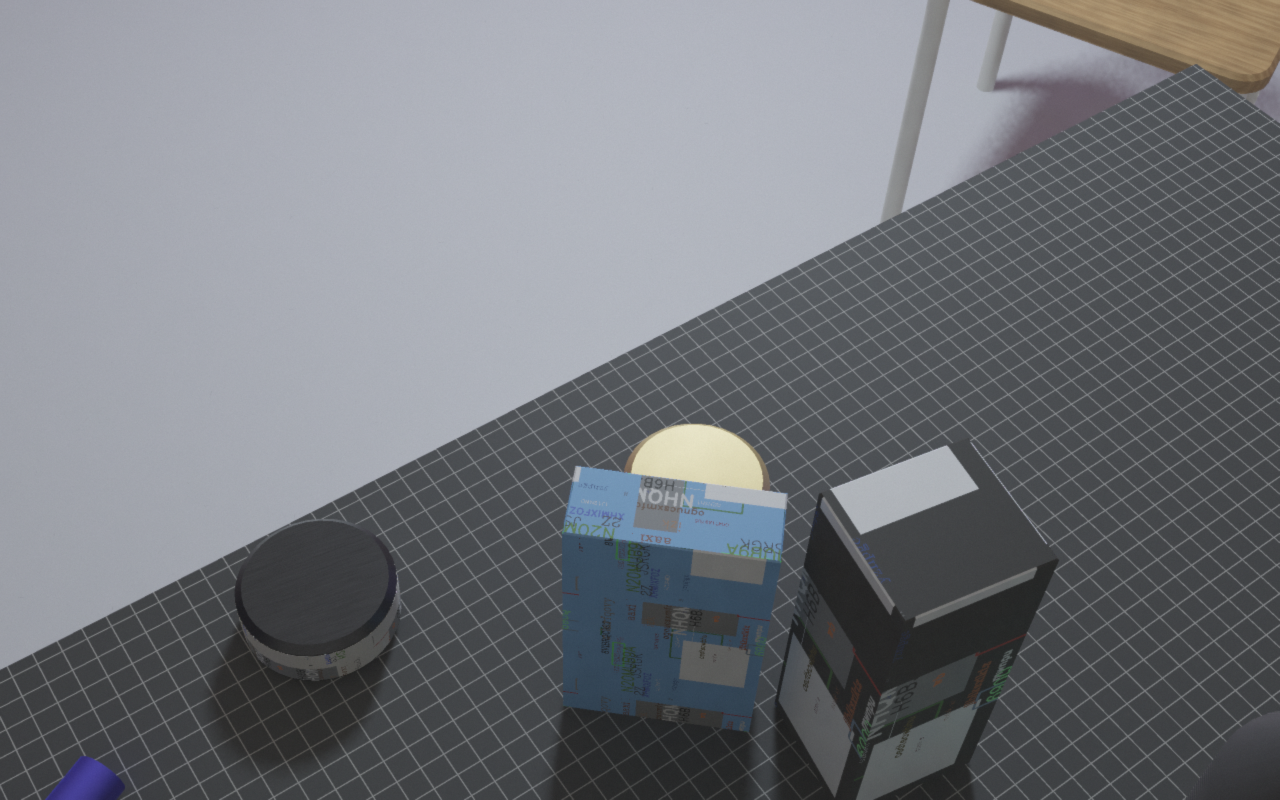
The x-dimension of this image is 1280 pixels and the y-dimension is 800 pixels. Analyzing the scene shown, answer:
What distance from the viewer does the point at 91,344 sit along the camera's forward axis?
209.4 centimetres

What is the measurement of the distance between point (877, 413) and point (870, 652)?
0.295 metres

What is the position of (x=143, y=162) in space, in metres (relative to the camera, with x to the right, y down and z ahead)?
(-0.744, -0.356, 2.322)

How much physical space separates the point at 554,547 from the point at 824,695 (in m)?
0.200

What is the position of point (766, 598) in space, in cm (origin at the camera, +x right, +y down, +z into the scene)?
(5.8, 9.1, 70.7)

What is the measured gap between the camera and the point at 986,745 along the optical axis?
809 mm

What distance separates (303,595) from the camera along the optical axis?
0.811 m

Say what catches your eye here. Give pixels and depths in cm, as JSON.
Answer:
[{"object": "box", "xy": [667, 596], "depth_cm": 71.8}]

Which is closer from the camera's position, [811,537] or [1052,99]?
[811,537]

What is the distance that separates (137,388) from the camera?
204.9cm

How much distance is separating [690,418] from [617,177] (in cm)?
144.1

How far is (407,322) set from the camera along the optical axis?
2.139m

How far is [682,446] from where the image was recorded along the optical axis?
2.583 feet

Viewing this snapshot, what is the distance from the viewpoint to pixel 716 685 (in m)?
0.775

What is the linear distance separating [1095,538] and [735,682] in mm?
256

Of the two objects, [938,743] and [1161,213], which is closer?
[938,743]

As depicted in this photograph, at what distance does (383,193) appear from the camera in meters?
2.298

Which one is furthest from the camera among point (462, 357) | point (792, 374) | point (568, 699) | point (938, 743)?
point (462, 357)
